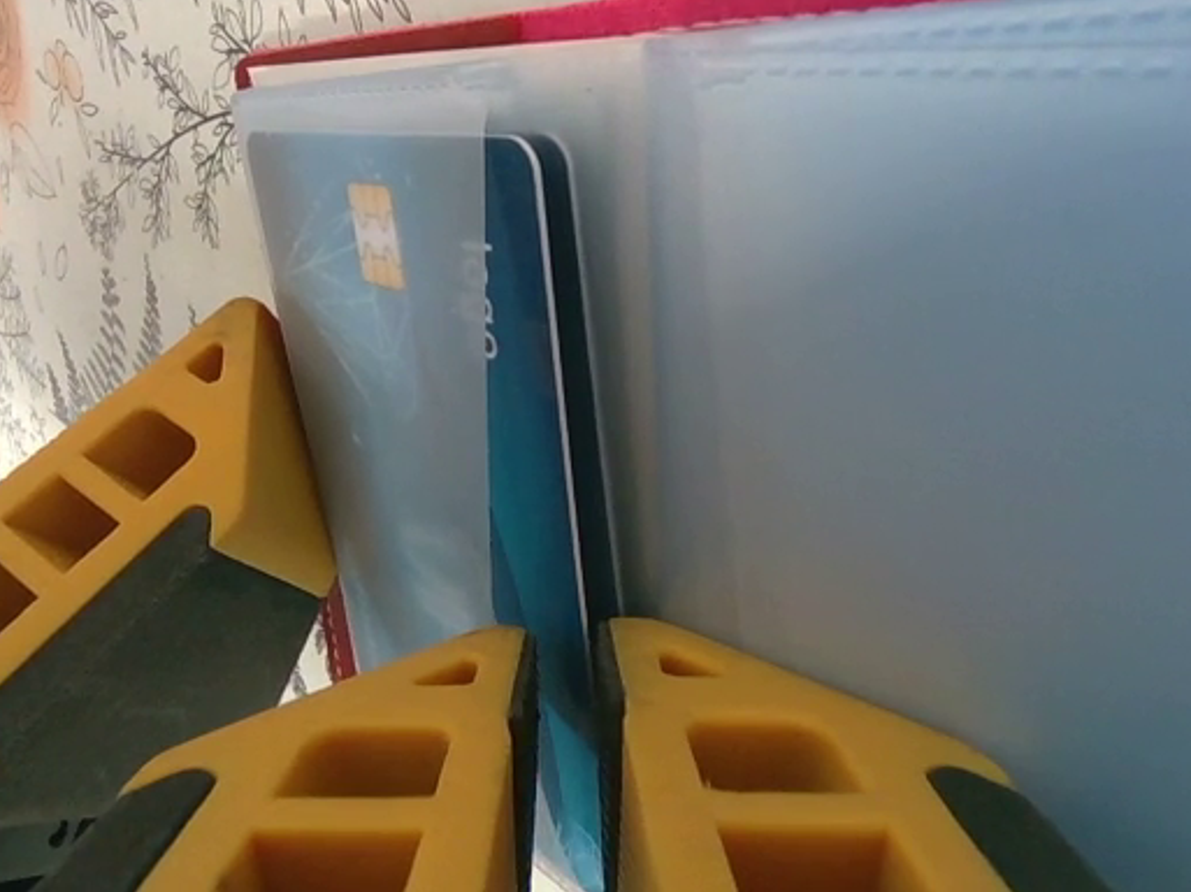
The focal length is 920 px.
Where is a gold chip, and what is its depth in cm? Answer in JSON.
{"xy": [370, 221], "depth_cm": 9.9}
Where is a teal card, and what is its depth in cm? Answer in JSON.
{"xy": [525, 477], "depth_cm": 9.1}
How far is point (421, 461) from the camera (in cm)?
10.4
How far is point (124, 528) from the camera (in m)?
0.102
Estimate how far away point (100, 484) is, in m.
0.105
